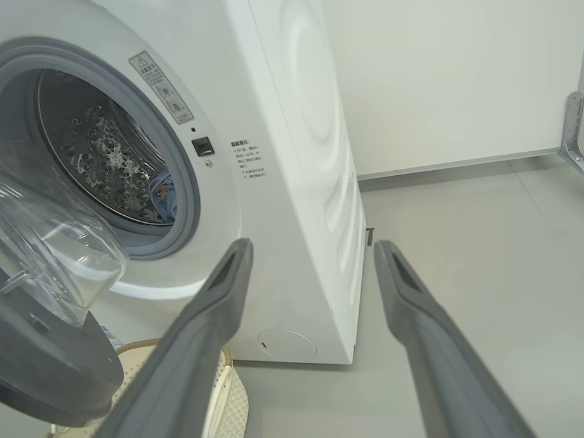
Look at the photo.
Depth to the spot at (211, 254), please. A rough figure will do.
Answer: 47cm
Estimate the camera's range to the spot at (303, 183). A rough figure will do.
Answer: 40cm
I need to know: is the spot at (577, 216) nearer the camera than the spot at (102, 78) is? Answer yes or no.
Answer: no
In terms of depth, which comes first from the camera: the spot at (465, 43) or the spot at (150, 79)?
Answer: the spot at (150, 79)
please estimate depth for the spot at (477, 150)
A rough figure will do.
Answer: 86cm
